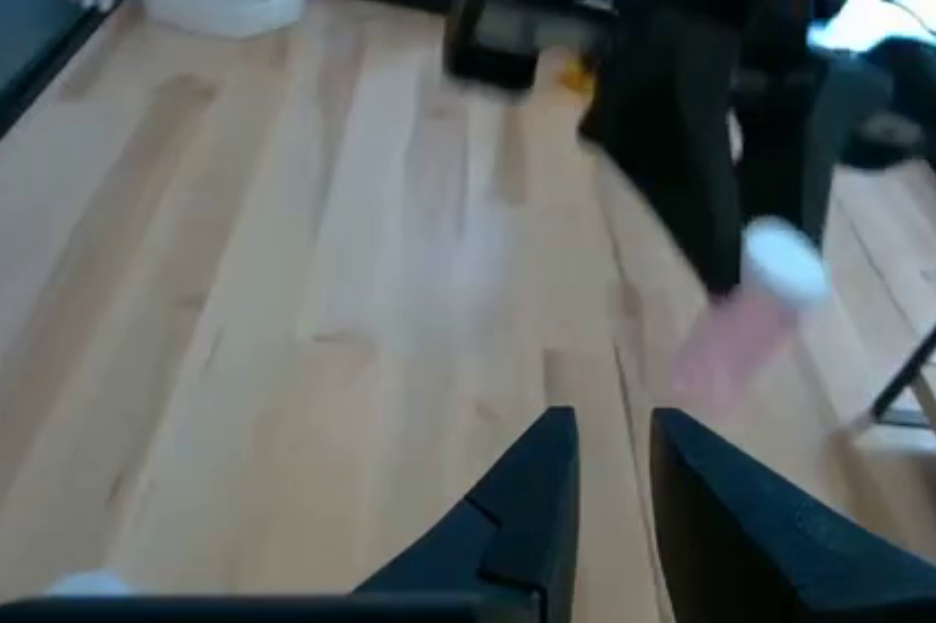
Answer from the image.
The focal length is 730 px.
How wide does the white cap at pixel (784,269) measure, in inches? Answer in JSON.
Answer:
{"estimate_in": 1.1}
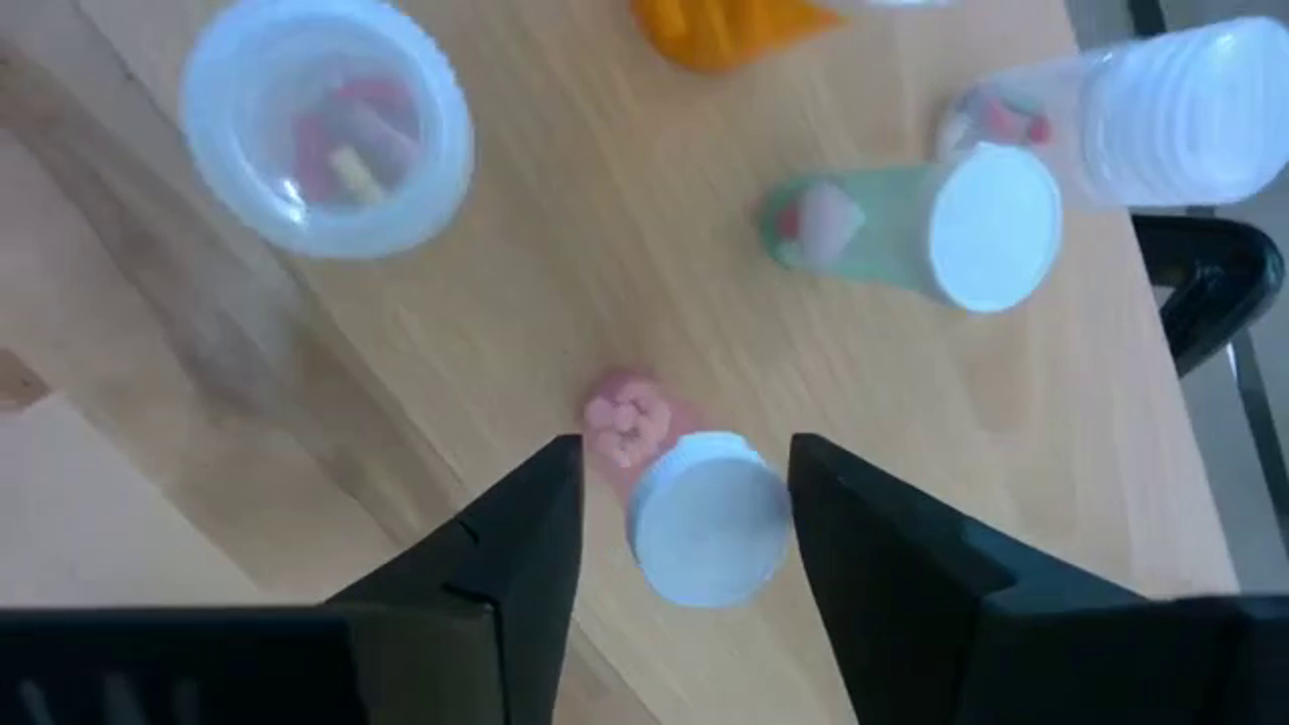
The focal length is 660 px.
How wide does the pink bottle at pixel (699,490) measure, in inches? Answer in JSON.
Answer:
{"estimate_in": 0.9}
